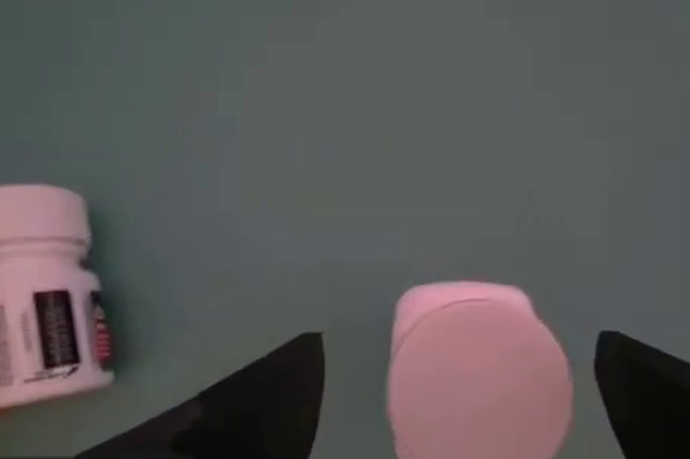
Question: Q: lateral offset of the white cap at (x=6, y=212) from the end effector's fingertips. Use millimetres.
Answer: Left: 144 mm

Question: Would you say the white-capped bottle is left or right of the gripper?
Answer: Left

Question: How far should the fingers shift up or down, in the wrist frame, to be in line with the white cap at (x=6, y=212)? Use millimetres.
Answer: Up: 19 mm

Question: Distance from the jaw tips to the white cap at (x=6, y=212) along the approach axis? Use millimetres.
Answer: Roughly 58 mm

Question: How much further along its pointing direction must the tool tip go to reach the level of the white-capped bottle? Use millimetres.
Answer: Roughly 38 mm

